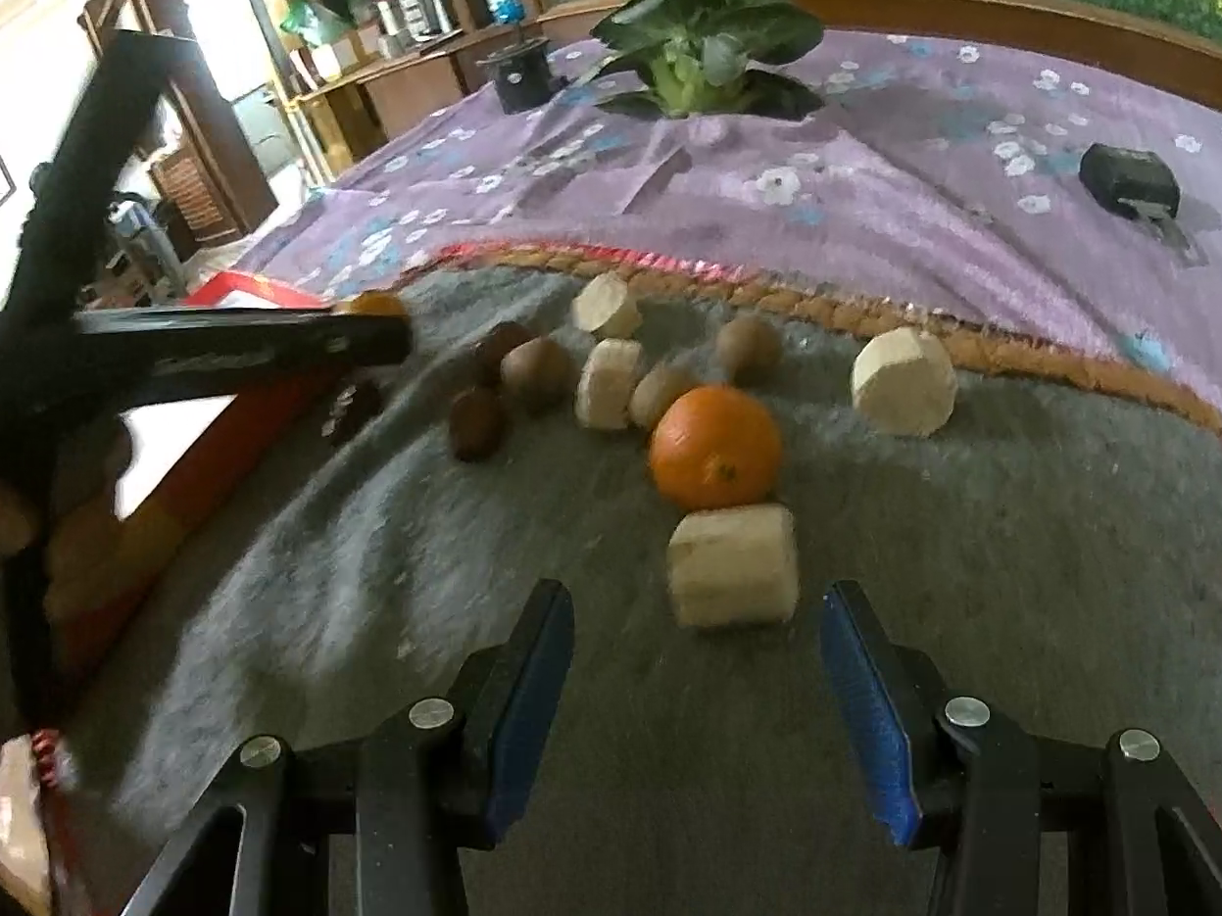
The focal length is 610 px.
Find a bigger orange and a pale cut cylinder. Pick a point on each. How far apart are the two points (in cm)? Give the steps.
Bigger orange: pixel (717, 439), depth: about 14.8 cm
Pale cut cylinder: pixel (733, 558), depth: about 13.3 cm
Gap across the image: about 2.7 cm
Depth gap = 14.8 - 13.3 = 1.5 cm
Distance = sqrt(gap across the image^2 + depth gap^2) = sqrt(2.7^2 + 1.5^2) = 3.1 cm
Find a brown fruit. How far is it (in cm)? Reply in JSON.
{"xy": [477, 416], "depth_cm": 19.5}
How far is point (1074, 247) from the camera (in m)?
0.225
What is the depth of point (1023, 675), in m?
0.121
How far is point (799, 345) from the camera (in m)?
0.201
